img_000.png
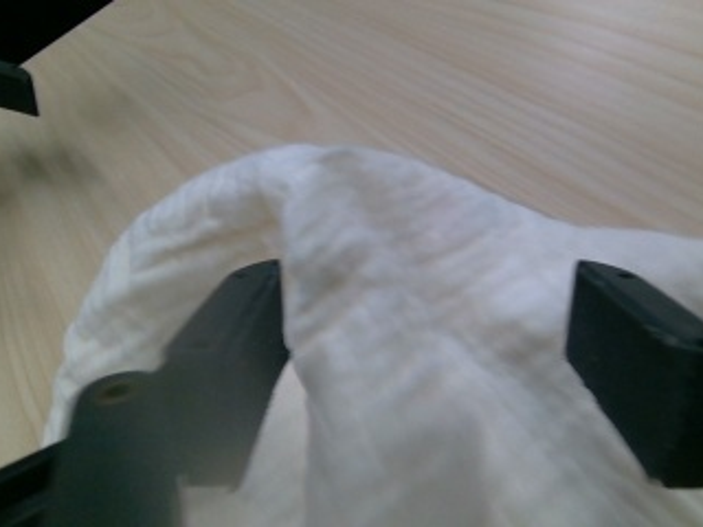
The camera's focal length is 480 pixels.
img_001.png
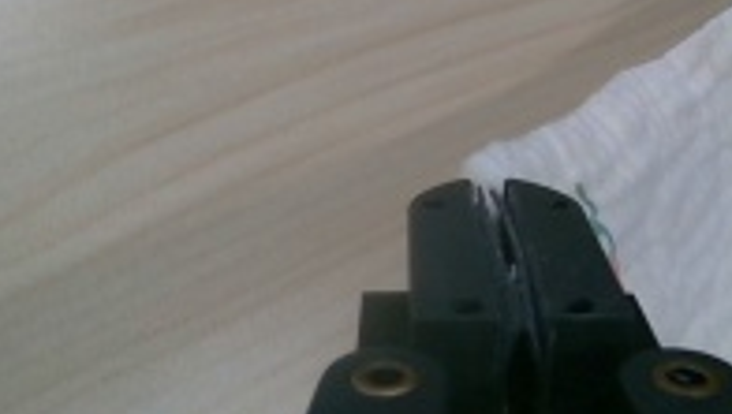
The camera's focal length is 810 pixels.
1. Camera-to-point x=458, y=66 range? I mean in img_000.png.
Approx. 22.4cm
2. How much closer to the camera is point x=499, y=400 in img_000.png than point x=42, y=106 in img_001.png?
4.8cm
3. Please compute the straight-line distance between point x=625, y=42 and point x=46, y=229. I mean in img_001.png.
Approx. 19.7cm
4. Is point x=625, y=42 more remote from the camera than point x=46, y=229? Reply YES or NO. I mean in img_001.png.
YES
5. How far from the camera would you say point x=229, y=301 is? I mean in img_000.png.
Approx. 8.5cm
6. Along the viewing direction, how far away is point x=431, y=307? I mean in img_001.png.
Approx. 8.1cm
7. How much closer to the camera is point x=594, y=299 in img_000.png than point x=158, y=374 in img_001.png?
7.0cm
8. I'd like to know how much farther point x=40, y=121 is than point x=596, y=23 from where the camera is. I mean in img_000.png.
Approx. 13.1cm
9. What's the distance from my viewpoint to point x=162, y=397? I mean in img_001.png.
Approx. 15.3cm
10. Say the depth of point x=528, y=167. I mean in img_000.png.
Approx. 18.0cm
